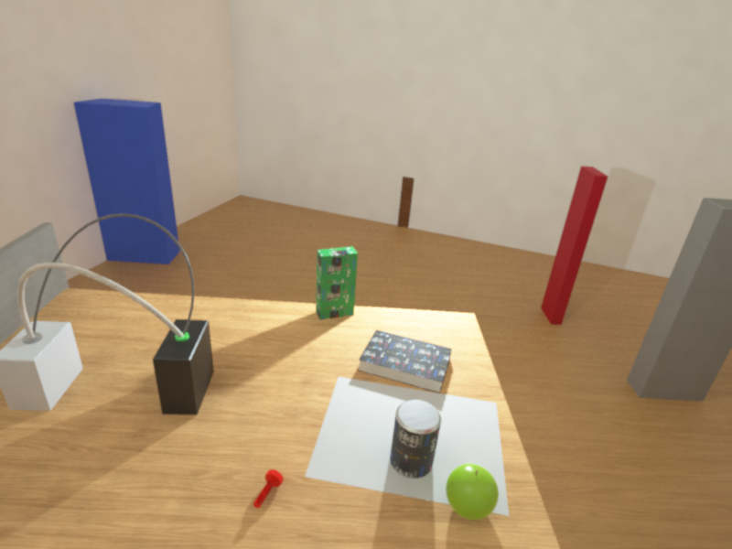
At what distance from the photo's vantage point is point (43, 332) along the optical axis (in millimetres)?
867

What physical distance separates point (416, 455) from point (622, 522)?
1496 millimetres

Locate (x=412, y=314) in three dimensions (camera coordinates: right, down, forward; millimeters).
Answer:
(121, 104, 1228)

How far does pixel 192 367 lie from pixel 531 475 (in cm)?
61.3

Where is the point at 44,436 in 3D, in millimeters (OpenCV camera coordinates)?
(-549, 277, 801)

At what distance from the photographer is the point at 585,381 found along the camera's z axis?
249.0 centimetres

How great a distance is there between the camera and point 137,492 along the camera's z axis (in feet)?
2.363

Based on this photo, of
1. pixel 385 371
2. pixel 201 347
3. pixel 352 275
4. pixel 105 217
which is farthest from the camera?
pixel 352 275

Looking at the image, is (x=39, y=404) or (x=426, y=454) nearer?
(x=426, y=454)

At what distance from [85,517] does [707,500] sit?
7.247 feet

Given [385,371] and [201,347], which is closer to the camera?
[201,347]

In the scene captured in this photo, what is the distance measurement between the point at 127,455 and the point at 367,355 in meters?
0.479

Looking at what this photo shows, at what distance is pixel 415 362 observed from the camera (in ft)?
3.285

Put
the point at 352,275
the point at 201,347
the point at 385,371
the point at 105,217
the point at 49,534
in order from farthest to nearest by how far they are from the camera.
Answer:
the point at 352,275
the point at 385,371
the point at 201,347
the point at 105,217
the point at 49,534

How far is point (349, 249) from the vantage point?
44.82 inches

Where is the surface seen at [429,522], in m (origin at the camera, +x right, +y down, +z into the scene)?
(0.096, 0.376, 0.709)

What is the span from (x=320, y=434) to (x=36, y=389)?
1.664 ft

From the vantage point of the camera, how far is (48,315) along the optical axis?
3.654 ft

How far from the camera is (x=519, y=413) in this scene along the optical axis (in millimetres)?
2243

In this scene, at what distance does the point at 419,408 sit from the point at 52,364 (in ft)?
2.178

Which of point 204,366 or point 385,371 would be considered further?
point 385,371

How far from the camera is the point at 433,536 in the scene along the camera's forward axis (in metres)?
0.690

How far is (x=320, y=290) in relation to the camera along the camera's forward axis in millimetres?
1134
